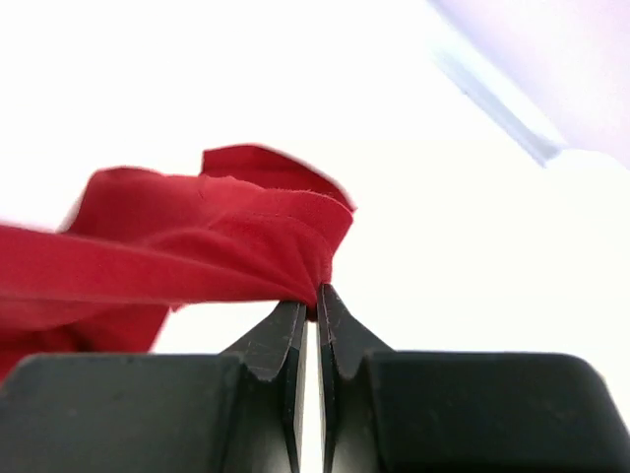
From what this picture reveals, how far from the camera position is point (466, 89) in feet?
1.56

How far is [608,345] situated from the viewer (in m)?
0.45

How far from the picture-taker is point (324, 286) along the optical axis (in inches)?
5.29

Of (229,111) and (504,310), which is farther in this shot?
(504,310)

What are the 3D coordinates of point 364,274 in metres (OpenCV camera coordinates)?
(0.062, 0.046, 0.451)

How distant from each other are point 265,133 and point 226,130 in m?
0.04

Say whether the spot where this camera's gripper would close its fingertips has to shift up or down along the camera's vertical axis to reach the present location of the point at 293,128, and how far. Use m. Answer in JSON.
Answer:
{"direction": "up", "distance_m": 0.137}

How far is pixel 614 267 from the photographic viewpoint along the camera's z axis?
1.521ft

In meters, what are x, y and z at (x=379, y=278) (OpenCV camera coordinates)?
(0.080, 0.051, 0.455)

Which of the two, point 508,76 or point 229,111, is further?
point 508,76

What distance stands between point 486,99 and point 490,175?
9.7 centimetres

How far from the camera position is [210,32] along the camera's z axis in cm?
40.0

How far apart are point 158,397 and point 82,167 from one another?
417 mm

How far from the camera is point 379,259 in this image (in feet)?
1.49

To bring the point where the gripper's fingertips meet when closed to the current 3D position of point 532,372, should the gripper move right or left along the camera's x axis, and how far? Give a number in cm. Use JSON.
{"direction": "right", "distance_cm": 1.8}

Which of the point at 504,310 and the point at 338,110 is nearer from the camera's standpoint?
the point at 338,110

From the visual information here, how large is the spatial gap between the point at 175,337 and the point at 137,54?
0.29 m

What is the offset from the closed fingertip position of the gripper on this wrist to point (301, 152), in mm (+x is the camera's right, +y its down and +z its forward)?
(-11, -112, 279)

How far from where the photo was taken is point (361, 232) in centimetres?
44.8

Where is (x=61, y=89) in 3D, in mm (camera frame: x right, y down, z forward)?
(-243, -141, 372)

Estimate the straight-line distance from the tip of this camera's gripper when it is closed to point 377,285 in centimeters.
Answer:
31.8

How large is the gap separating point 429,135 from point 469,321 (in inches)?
9.21

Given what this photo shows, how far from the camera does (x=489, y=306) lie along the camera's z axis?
0.48 meters

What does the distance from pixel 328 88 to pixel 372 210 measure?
14.6 centimetres

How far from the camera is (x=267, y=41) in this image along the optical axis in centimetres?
41.4
